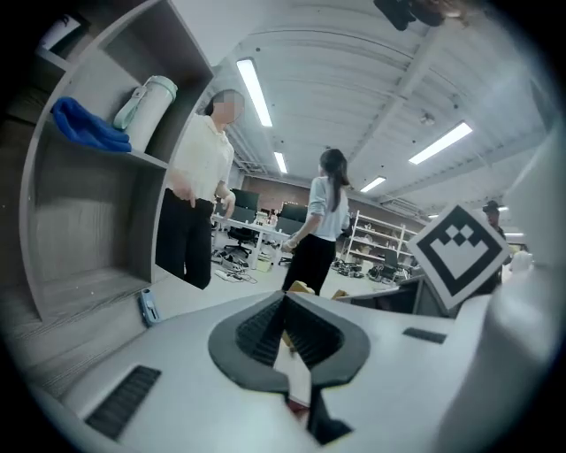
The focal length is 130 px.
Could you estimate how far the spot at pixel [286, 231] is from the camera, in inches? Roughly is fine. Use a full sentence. The distance between the lens and the spot at pixel [286, 231] is 87 in.
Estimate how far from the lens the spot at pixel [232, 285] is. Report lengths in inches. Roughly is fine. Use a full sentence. Looking through the camera, the spot at pixel [232, 285] is about 62 in away.
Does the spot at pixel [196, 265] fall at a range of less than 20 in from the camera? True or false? false
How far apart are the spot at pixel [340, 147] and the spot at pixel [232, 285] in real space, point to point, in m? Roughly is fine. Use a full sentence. The 3D distance between the spot at pixel [340, 147] and the spot at pixel [232, 285] comes to 3.33 m.
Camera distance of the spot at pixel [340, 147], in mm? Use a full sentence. The spot at pixel [340, 147] has a depth from the camera of 2580 mm.
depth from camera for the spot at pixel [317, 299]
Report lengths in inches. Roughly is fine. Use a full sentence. Seen from the camera, the spot at pixel [317, 299] lies at a depth of 4 in.
